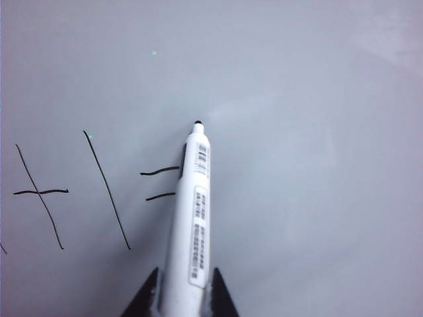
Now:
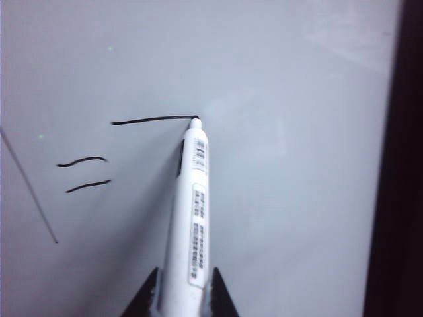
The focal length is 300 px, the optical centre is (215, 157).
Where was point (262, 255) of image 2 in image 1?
[348, 279]
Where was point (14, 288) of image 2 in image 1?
[80, 291]
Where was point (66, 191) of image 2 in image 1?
[146, 199]
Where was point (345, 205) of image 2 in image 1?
out of view
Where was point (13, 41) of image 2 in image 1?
[112, 51]
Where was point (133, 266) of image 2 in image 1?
hidden
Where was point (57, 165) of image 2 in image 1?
[140, 173]
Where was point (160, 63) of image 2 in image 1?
[261, 74]
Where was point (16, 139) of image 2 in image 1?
[103, 146]
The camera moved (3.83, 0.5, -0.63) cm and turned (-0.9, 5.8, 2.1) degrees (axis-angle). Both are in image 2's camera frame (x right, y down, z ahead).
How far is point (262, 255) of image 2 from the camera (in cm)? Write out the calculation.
Same point in image 1: (348, 279)
Lens distortion: small
Corrected for the turn = (348, 279) rotated by (0.9, -5.8, -2.1) degrees = (316, 265)
Disparity in x = 316 - 262 = 54 px
Pixels from centre = 316 - 215 = 101 px
Depth = (focal length · move right - pixels from centre · move ahead) / disparity = (300 · 3.83 - 101 · (-0.63)) / 54 = (1149 - (-63.63)) / 54 = 1212.63 / 54 = 22.5 cm
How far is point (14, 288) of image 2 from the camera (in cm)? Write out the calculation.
Same point in image 1: (80, 291)
Lens distortion: small
Corrected for the turn = (80, 291) rotated by (0.9, -5.8, -2.1) degrees = (48, 298)
Disparity in x = 48 - 14 = 34 px
Pixels from centre = 48 - 215 = -167 px
Depth = (focal length · move right - pixels from centre · move ahead) / disparity = (300 · 3.83 - (-167) · (-0.63)) / 34 = (1149 - 105.21) / 34 = 1043.79 / 34 = 30.7 cm
